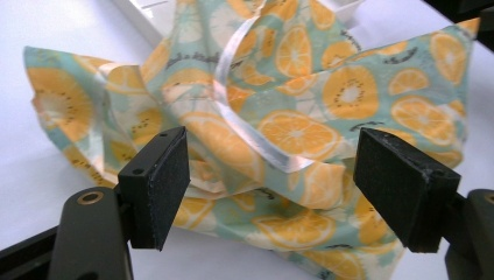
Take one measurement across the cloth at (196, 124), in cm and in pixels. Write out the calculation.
Actual span ≈ 27.6 cm
Opposite edges: (34, 104), (460, 157)
Apparent span = √((460 - 34)² + (157 - 104)²) = 429 px
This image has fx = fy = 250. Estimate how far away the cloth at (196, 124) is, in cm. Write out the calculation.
Depth = focal length · actual span / apparent span = 250 · 27.6 / 429 = 16.1 cm
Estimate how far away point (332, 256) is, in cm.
16.0
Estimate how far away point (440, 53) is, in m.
0.213
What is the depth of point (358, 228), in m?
0.151
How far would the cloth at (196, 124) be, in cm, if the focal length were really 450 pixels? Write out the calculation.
Depth = focal length · actual span / apparent span = 450 · 27.6 / 429 = 29.0 cm
